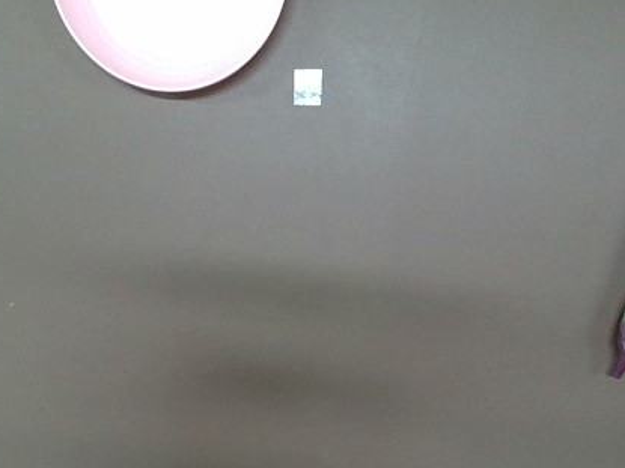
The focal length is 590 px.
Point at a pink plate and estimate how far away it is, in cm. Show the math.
Position in the image: (169, 14)
Edge pixels: (60, 15), (277, 15)
Span in the image = 277 − 60 = 217 px
True span ≈ 17.9 cm
Distance = focal length × true span ÷ span in the image = 590 × 17.9 ÷ 217 = 48.7 cm
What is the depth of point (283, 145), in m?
0.522
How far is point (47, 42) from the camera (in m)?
0.509
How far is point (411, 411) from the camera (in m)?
0.579
